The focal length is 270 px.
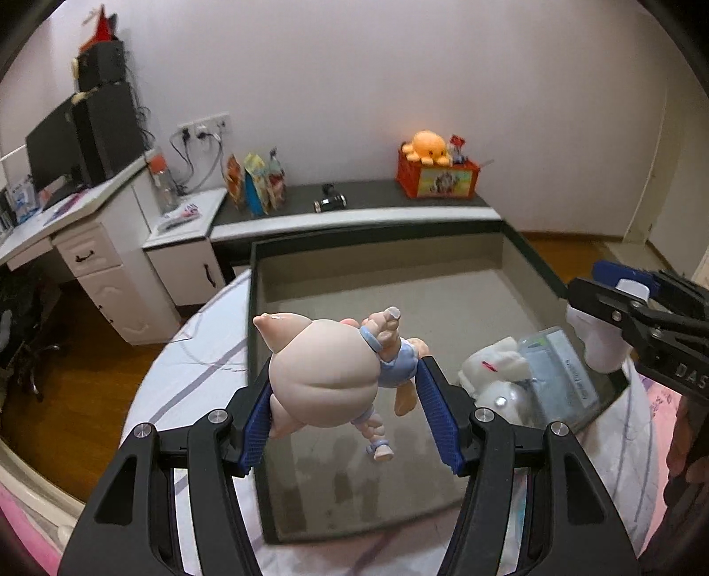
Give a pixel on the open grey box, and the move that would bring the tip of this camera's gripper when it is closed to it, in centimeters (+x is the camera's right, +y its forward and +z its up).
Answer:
(399, 293), offset (5.1, 13.9, 3.4)

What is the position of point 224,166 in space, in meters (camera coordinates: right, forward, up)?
(-0.554, 1.044, 0.563)

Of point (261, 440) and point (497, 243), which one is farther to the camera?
point (497, 243)

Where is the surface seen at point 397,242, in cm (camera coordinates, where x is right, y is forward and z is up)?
(5.0, 27.2, 5.0)

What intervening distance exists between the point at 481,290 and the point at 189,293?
1.150 metres

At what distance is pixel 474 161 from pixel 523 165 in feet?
1.209

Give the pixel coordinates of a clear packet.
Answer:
[563,368]

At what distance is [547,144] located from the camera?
1125 mm

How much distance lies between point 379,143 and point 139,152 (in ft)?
3.521

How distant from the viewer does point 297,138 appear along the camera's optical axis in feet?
3.366

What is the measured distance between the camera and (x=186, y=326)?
0.245 m

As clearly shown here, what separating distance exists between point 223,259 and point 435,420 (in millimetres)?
1048

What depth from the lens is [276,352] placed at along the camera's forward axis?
8.9cm

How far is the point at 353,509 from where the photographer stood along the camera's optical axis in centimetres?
13.7

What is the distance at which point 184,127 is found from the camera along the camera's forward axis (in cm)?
86.4

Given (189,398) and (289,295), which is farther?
(289,295)

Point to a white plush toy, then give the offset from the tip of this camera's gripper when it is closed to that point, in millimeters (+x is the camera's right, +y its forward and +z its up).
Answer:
[492,372], offset (96, 28, -19)

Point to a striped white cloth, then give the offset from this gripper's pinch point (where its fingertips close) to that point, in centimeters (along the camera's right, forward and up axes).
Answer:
(200, 350), offset (-13.7, 9.3, -2.0)

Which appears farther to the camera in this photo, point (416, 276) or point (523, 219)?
point (523, 219)

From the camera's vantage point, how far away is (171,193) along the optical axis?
97.4 cm

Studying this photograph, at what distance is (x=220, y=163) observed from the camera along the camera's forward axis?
1030mm
